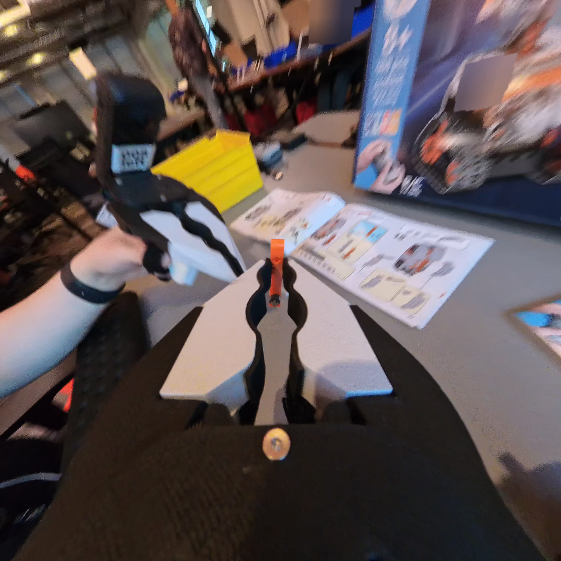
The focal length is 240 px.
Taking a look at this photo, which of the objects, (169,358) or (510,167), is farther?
(510,167)

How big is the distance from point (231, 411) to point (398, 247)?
25.9cm

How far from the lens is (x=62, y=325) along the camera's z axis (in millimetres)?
289

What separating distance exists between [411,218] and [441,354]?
0.178 m

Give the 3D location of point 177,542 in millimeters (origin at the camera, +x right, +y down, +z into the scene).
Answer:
(-17, 43, 38)

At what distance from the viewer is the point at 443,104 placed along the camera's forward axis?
0.233m

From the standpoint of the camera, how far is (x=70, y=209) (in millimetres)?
4842

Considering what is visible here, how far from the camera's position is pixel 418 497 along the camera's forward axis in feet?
0.141

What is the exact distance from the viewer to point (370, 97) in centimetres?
28.9

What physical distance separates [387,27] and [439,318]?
0.307m

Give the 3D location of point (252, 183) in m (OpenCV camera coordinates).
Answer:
(-0.061, -0.206, 0.503)

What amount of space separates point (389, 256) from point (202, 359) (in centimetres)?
24.6

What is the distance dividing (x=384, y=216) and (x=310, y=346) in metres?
0.284

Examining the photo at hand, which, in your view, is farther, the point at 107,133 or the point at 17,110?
the point at 17,110

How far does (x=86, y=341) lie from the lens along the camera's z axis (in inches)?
12.97

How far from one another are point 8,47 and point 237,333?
7428 mm

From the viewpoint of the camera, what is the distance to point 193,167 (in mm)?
600

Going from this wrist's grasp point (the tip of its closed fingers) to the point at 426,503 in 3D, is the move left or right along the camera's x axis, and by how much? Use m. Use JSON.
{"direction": "right", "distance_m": 0.028}

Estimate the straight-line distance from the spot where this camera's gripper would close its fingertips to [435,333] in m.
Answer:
0.149

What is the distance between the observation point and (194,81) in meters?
3.326

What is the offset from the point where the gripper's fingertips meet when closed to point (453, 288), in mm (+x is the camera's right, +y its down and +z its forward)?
(160, 21, 62)

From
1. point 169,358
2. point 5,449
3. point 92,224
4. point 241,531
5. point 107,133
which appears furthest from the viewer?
point 92,224

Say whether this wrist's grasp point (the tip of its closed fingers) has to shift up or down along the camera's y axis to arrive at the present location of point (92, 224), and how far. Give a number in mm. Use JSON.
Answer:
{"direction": "up", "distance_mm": 832}

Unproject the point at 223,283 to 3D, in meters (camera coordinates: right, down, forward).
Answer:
(-0.083, 0.004, 0.345)

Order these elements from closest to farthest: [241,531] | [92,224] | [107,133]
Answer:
[241,531] < [107,133] < [92,224]

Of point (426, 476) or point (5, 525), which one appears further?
point (5, 525)

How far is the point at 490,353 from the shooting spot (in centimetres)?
17.3
